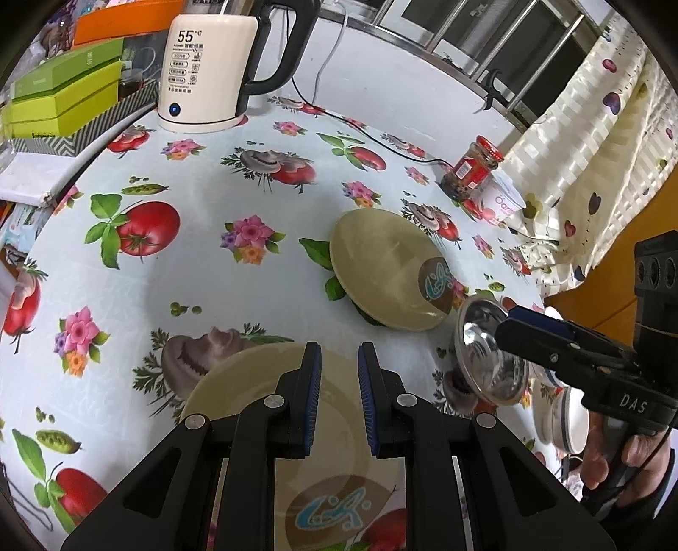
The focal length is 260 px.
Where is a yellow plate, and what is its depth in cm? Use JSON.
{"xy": [392, 270], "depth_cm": 27.2}
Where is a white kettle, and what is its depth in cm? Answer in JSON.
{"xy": [222, 92], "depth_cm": 25.1}
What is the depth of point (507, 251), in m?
0.454
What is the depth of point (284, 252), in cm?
23.7
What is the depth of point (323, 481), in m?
0.139
